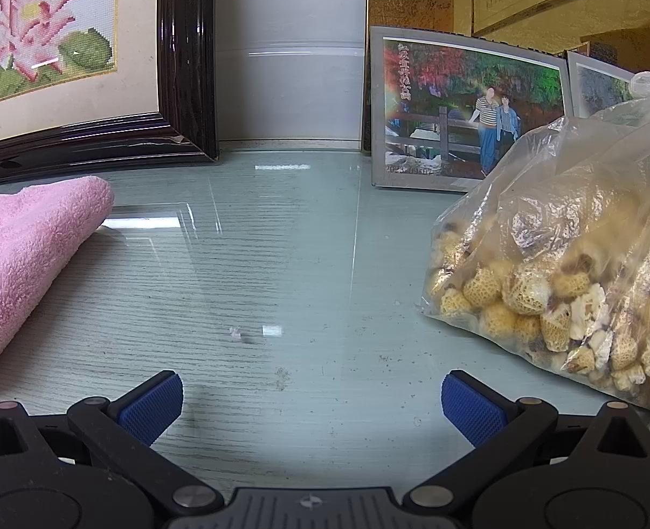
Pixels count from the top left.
point (523, 292) observed depth: 14.5 centimetres
point (580, 157) depth value: 14.7 centimetres
depth offset point (478, 302) relative to point (564, 420): 8.3 centimetres
point (417, 235) distance to camera: 25.1 centimetres
